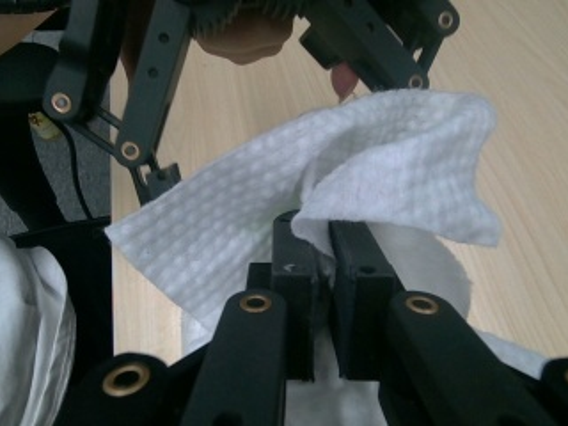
additional distance the surface at (39,371) beyond the white wipe seen at (362,167): 9 inches
camera depth of the surface at (322,256): 4 inches
sensor-to-surface at (366,339) distance: 3 inches
